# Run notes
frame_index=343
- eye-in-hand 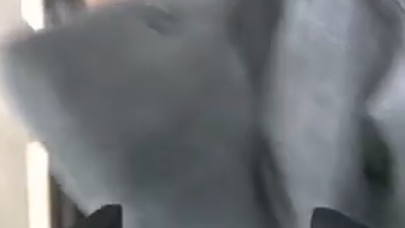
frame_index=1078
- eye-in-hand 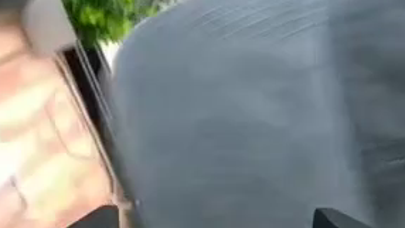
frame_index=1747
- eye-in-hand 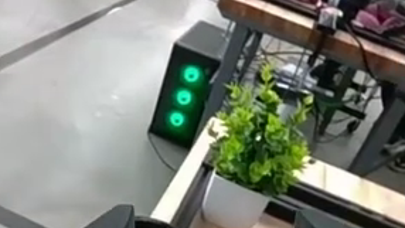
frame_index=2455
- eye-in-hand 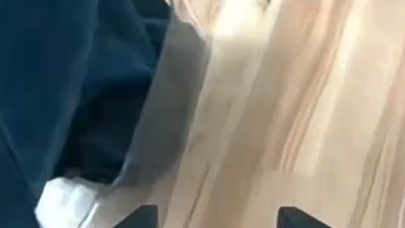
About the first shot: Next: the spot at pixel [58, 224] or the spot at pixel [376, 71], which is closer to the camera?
The spot at pixel [376, 71], it seems.
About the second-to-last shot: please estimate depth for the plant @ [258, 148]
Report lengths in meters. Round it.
About 0.47 meters.
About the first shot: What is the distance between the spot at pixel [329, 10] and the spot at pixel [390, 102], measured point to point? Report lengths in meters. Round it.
It comes to 0.03 meters.
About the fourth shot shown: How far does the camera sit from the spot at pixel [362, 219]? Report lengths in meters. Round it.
I'd estimate 0.33 meters.
